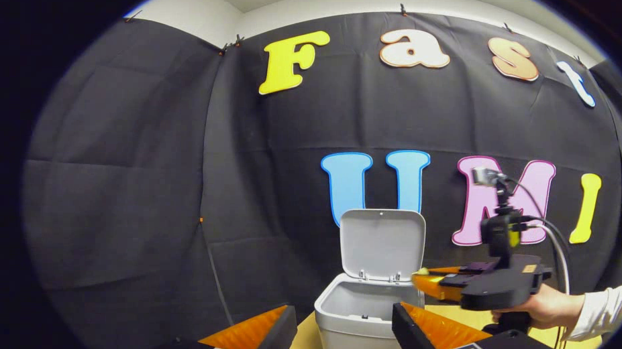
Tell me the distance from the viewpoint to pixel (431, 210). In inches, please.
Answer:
21.5
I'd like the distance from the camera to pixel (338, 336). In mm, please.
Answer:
282
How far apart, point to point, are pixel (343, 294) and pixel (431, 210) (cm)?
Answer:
37.0
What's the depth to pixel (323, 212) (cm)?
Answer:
70.3
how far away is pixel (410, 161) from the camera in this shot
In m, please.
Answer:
0.577
